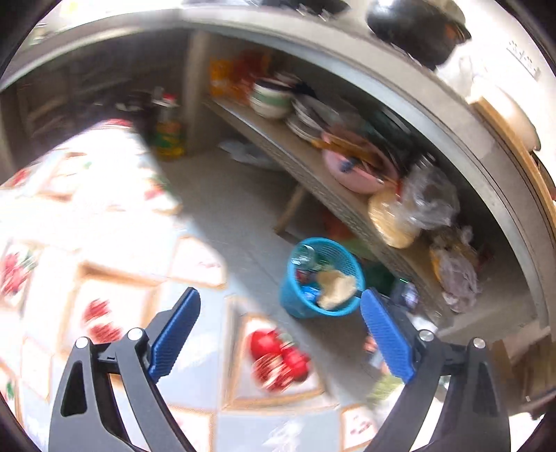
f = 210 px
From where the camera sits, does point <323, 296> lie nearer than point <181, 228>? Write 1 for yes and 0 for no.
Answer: 0
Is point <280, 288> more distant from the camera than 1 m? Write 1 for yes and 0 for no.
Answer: 0
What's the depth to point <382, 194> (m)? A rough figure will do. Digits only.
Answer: 0.56
